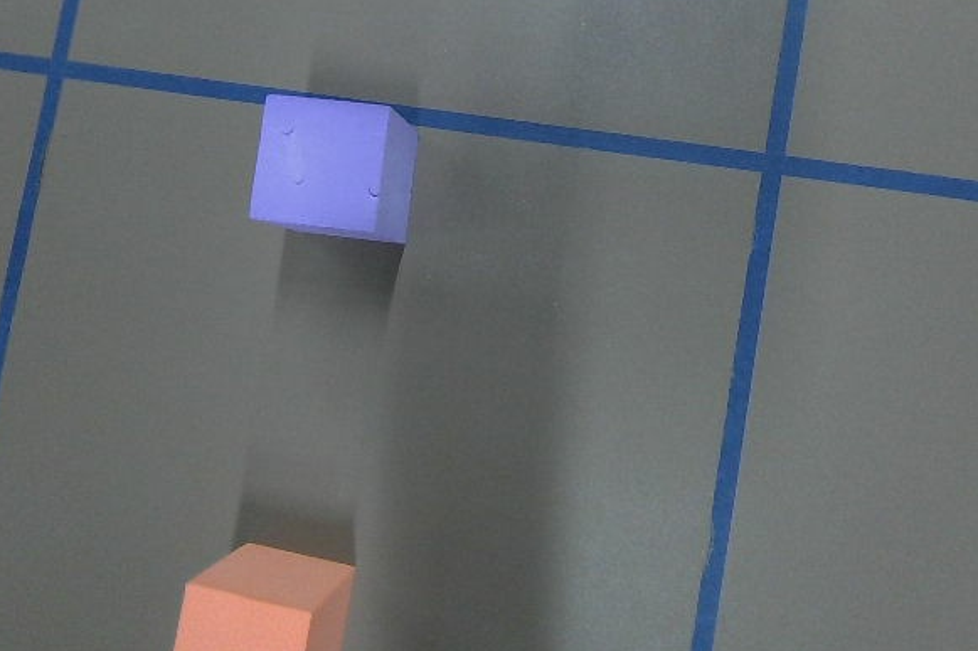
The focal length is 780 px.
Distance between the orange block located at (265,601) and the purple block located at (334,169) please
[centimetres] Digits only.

19.7

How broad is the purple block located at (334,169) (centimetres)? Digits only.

7.9

